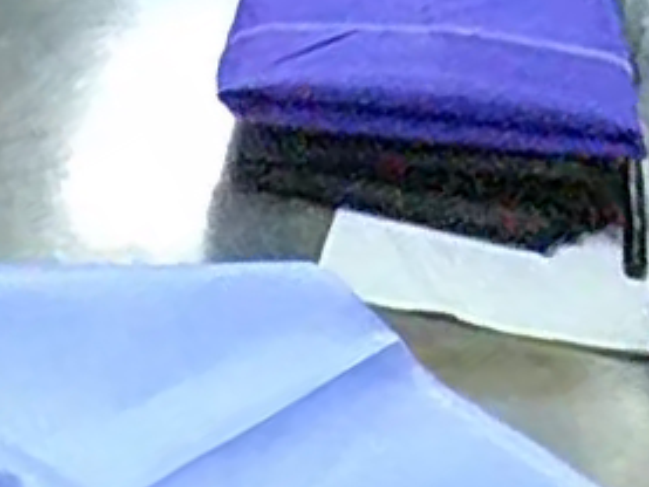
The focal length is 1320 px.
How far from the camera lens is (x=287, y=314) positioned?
743 millimetres

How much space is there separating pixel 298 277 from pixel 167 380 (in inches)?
4.57

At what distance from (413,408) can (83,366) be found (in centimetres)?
17.8

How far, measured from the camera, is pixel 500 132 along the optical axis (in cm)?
85.5

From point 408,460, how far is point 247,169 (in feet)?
0.83

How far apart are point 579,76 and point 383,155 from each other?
0.14 meters

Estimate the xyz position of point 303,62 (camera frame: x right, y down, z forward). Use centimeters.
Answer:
(-1.3, -11.5, 84.3)

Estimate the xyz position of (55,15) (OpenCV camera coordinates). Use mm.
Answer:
(-214, -181, 1054)

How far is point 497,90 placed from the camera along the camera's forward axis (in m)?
0.86

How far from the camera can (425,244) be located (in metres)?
0.86

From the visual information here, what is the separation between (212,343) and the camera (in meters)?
0.71

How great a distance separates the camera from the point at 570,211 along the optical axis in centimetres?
85.5

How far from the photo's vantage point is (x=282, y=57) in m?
0.84

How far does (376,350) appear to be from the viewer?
0.74m

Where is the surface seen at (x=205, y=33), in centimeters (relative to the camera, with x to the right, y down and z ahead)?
(-10.0, -17.6, 111.3)

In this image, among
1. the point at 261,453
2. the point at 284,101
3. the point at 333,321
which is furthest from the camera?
the point at 284,101

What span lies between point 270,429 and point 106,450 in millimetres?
86

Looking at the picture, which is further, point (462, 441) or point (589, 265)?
point (589, 265)

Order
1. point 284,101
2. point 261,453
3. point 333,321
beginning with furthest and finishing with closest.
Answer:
point 284,101 > point 333,321 > point 261,453

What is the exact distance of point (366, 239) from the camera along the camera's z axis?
2.815ft

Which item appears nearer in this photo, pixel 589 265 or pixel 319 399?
pixel 319 399

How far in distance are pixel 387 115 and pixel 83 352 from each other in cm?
26.8

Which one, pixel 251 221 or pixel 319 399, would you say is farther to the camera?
pixel 251 221
